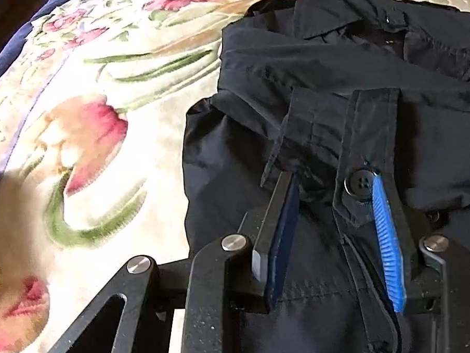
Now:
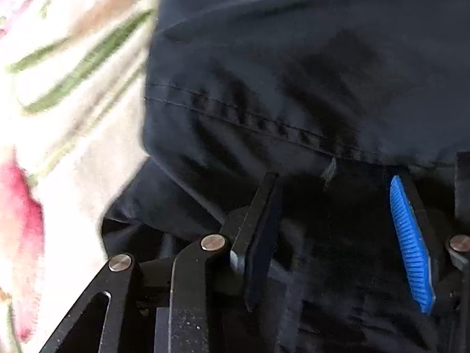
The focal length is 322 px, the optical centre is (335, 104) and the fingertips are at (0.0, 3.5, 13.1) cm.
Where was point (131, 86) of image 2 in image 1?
[202, 77]
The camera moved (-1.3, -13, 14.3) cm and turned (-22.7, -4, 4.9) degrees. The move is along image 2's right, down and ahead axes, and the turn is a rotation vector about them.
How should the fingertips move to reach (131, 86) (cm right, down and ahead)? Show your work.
In image 1: (202, 77)
Lens distortion: significant, but it mostly cancels in the depth
Without the rotation = (202, 77) rotated by (22.7, 4, -4.9) degrees = (207, -48)
Parallax in y = -48 - 86 = -134 px
Pixels from centre = -48 - 104 = -152 px
Depth = (focal length · move down - pixels from centre · move ahead) / parallax = (322 · (-13) - (-152) · 14.3) / (-134) = (-4186 - (-2173.6)) / (-134) = -2012.4 / (-134) = 15.0 cm
Right of the camera ≈ -11.1 cm
Down from the camera ≈ -1.0 cm
From the fingertips = (right, down, depth) - fingertips = (-11.1, -1.0, 15.0) - (0.0, 3.5, 13.1) = (-11.1, -4.5, 1.9) cm
Between the fingers? no
